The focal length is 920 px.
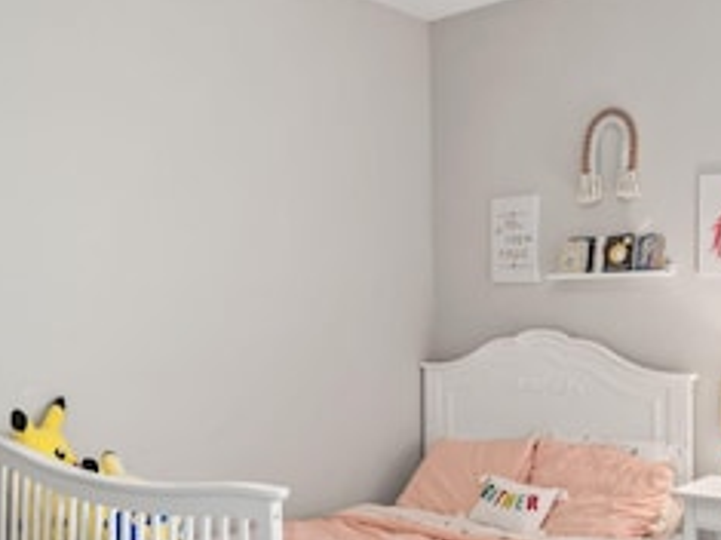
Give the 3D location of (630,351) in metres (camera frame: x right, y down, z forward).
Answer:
(1.06, 0.32, 3.45)

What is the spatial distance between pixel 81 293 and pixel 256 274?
0.67 meters

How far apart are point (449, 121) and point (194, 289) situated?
147cm

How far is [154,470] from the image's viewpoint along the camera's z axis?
3.22 metres

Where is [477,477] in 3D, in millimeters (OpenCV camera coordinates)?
(466, 814, 3511)

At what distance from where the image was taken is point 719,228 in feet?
10.4

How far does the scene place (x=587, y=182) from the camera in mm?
3563

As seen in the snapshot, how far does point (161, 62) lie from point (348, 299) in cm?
115

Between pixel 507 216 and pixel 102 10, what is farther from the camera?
pixel 507 216

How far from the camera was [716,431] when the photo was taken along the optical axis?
3154mm

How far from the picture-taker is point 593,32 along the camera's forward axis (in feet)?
11.9

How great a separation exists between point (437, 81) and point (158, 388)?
6.27 ft

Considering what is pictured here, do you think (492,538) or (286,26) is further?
(286,26)

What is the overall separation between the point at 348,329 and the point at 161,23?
1339 mm

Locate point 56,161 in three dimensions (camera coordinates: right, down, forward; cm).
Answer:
(-91, -32, 309)

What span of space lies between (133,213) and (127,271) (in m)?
0.20

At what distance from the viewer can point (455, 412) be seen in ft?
12.9

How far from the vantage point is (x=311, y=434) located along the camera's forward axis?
369 cm

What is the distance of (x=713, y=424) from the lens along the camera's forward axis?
3.17 metres

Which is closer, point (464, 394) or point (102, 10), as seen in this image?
point (102, 10)

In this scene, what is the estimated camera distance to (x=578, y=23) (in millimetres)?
3690
